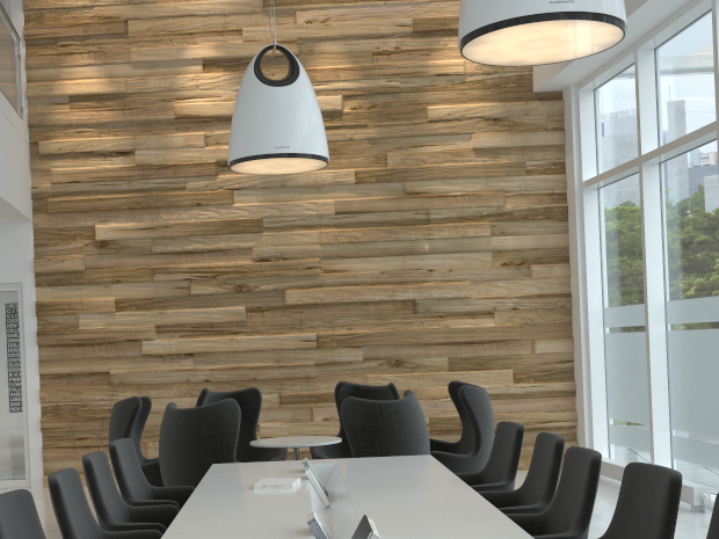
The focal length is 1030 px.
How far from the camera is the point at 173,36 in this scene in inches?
471

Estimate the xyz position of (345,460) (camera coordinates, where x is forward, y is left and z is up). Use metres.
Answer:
(6.85, 0.10, -1.29)

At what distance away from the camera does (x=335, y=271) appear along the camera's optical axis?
38.8ft

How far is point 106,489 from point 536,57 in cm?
342

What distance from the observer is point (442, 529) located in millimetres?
4238

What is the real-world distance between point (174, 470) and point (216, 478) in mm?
1408

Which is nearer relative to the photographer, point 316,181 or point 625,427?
point 625,427

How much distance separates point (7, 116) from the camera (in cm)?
1050

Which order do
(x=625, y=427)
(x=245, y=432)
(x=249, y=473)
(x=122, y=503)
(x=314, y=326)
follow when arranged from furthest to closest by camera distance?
(x=314, y=326) > (x=625, y=427) > (x=245, y=432) > (x=249, y=473) > (x=122, y=503)

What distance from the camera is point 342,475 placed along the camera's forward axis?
6.07 metres

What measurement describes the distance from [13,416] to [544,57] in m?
8.22

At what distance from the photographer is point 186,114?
11.9 meters

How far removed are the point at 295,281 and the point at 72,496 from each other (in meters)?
7.06

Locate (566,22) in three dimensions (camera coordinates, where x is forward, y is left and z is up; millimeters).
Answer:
(5339, -1029, 1229)

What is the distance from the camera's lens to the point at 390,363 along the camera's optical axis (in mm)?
11766

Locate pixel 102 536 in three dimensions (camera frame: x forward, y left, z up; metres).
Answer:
(4.97, 1.28, -1.32)

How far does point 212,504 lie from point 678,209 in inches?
242

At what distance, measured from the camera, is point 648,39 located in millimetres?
9917

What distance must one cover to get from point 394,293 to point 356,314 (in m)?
0.50

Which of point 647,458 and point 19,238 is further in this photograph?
point 19,238

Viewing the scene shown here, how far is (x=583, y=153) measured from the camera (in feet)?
38.3

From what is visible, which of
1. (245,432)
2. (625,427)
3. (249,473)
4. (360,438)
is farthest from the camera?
(625,427)

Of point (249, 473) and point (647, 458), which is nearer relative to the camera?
point (249, 473)
